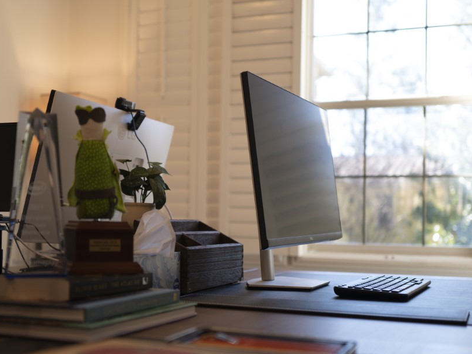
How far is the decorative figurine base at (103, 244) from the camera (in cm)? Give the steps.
Edge pixels: (64, 247), (133, 247)
True size ≈ 10.7 cm
Size in the image = 133 − 64 = 69 px
Focal length ≈ 730 px
Distance = focal length × true size / size in the image = 730 × 10.7 / 69 = 113.2 cm
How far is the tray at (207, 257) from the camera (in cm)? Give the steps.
Edge pixels: (194, 219), (194, 292)
True size ≈ 17.2 cm
Size in the image = 292 − 219 = 73 px
Distance = focal length × true size / size in the image = 730 × 17.2 / 73 = 172.0 cm
